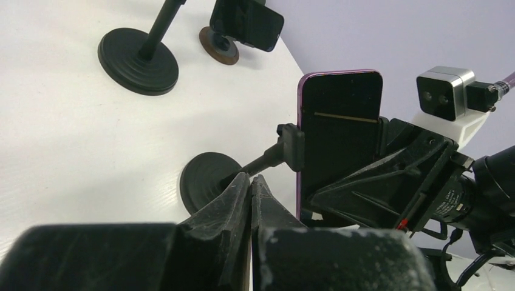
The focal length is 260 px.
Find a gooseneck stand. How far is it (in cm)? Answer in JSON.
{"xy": [138, 62], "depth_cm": 37.3}
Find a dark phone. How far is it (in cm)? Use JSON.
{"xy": [245, 21], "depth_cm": 47.8}
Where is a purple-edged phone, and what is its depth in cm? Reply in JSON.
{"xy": [338, 105], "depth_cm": 20.7}
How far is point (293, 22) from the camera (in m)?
0.776
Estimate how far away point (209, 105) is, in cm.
45.2
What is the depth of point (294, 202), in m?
0.482
